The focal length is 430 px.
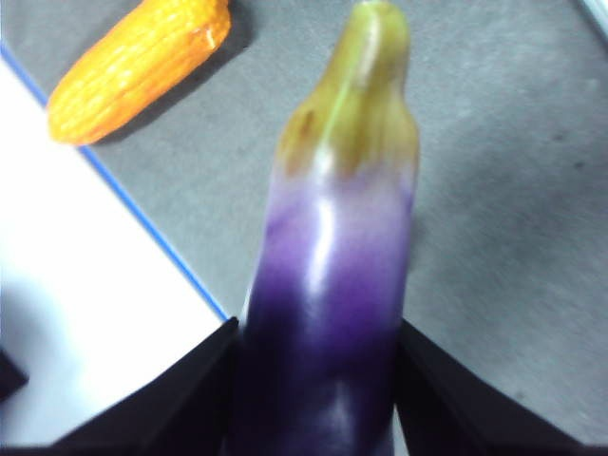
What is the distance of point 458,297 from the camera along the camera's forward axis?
0.987ft

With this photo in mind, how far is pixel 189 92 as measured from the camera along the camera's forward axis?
28.9 cm

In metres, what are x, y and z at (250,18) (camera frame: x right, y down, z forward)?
(-0.041, -0.138, 0.286)

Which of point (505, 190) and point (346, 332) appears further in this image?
point (505, 190)

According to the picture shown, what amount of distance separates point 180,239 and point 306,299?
225 millimetres

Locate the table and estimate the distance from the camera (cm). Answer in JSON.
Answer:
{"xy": [503, 190], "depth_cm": 29.6}

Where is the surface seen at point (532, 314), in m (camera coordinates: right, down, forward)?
(0.155, 0.062, 0.302)

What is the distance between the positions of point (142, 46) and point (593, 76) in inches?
11.47

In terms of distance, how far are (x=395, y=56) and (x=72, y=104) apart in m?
0.226

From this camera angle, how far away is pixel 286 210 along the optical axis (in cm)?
9.4

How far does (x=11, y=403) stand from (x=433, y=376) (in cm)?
32.7

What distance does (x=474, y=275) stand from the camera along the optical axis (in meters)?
0.300

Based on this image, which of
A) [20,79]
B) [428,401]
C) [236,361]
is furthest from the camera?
[20,79]

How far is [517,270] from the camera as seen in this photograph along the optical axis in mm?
300

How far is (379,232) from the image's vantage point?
0.092m

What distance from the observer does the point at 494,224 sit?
0.978ft

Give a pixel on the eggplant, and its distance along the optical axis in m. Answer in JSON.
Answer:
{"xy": [332, 286], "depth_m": 0.089}

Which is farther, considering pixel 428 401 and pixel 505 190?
pixel 505 190

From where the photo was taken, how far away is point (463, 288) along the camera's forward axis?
0.300m
